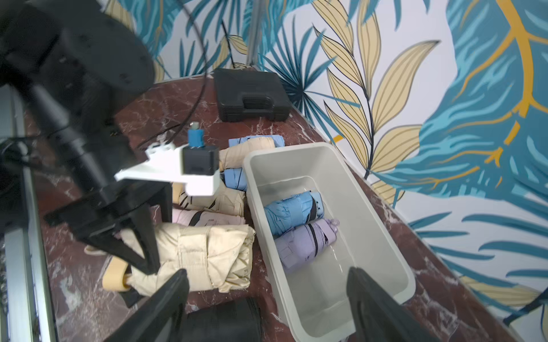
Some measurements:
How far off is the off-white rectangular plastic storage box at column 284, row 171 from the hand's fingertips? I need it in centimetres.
35.4 cm, roughly.
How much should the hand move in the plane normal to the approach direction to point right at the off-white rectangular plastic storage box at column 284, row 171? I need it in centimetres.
Move 3.2 cm right and 11.7 cm down.
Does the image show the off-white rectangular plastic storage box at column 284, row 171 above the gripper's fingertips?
Yes.
